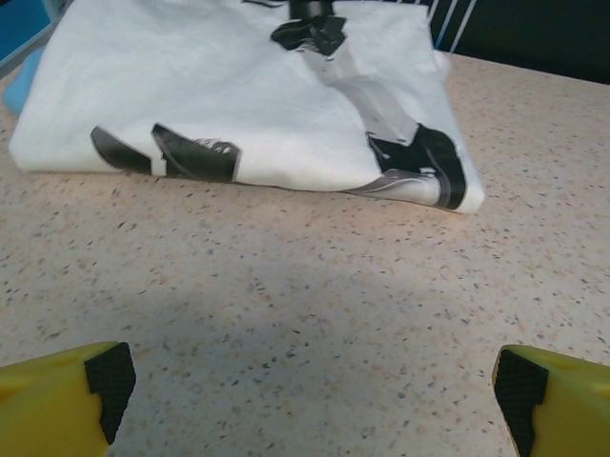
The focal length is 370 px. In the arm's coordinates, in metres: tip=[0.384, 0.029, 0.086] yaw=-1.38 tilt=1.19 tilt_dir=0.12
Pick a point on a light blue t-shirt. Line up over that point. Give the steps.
Light blue t-shirt: pixel (21, 88)
Spot straight below the gripper: (281, 431)
Gap right in the image ~ -0.173 m
Gap up in the image ~ 0.176 m
Image right, in the arm's axes = (cos(yaw), sin(yaw)) = (cos(-1.38), sin(-1.38)) = (0.190, -0.982)
Image up, in the arm's axes = (-sin(yaw), cos(yaw)) = (0.982, 0.190)
Move = gap right * image right + gap up * image up = -0.173 * (0.190, -0.982) + 0.176 * (0.982, 0.190) = (0.140, 0.203) m
New position = tip + move = (0.384, 0.029) + (0.140, 0.203) = (0.524, 0.232) m
Length of the move = sqrt(0.140**2 + 0.203**2) = 0.247 m
Already lined up (within 0.02 m)? 0.247 >= 0.02, so no
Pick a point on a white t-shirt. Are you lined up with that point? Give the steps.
White t-shirt: pixel (248, 105)
Spot straight below the gripper: (281, 431)
Gap right in the image ~ -0.032 m
Gap up in the image ~ 0.164 m
Image right, in the arm's axes = (cos(yaw), sin(yaw)) = (cos(-1.38), sin(-1.38)) = (0.190, -0.982)
Image up, in the arm's axes = (-sin(yaw), cos(yaw)) = (0.982, 0.190)
Move = gap right * image right + gap up * image up = -0.032 * (0.190, -0.982) + 0.164 * (0.982, 0.190) = (0.155, 0.063) m
New position = tip + move = (0.384, 0.029) + (0.155, 0.063) = (0.539, 0.092) m
Length of the move = sqrt(0.155**2 + 0.063**2) = 0.167 m
Lined up (within 0.02 m)? 0.167 >= 0.02, so no
